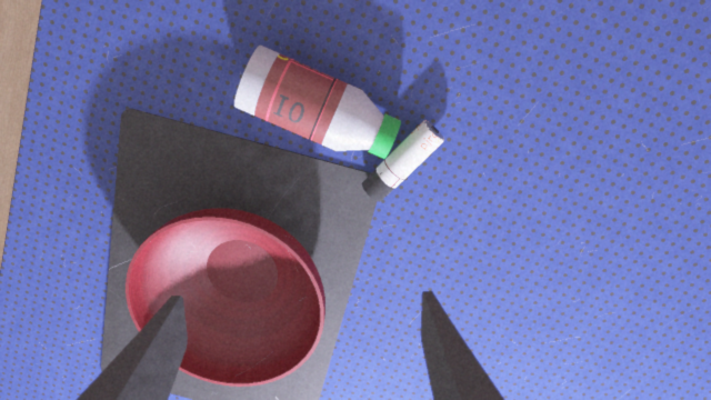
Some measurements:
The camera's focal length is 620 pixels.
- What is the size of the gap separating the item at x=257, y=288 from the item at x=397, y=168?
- 65 mm
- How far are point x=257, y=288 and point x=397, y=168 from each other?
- 176 mm
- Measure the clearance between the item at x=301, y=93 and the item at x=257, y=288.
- 72 mm
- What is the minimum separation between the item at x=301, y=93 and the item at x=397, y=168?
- 6 mm
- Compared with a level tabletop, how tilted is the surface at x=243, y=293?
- 0°
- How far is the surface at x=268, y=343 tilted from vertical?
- 46°
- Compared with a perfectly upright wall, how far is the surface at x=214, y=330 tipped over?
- 55°
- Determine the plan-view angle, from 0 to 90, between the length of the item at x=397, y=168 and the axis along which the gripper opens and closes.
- 49°
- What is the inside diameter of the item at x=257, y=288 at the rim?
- 155 mm
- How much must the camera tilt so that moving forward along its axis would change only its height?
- 26°
